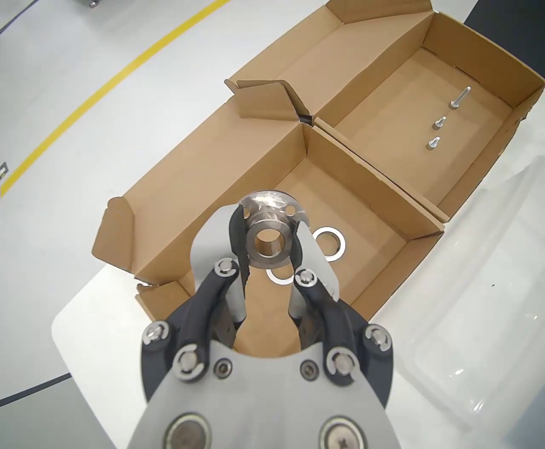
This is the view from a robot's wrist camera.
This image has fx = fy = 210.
What depth does the camera see the spot at (112,52) at? Tell me briefly.
=> The depth is 143.7 centimetres.
Estimate depth: the spot at (172,113). Tell me briefly.
=> About 126.7 centimetres from the camera.
What is the depth value of the spot at (313,228)? Tell me briefly.
=> Roughly 30.7 centimetres.
How far off is the spot at (433,24) from whoever took this picture? Tell me briefly.
=> The spot at (433,24) sits about 31.1 centimetres away.
Distance between the spot at (328,238) and the spot at (245,192) please
Tell me briefly.
=> ~13.9 centimetres
depth from camera for the spot at (202,80)
Tell me briefly.
=> The depth is 129.4 centimetres.
What distance separates the spot at (245,192) from the camera? Tell me briefly.
=> About 29.6 centimetres.
Tell me the distance from the camera to the spot at (328,238). Tell me briefly.
=> It's about 30.1 centimetres away.
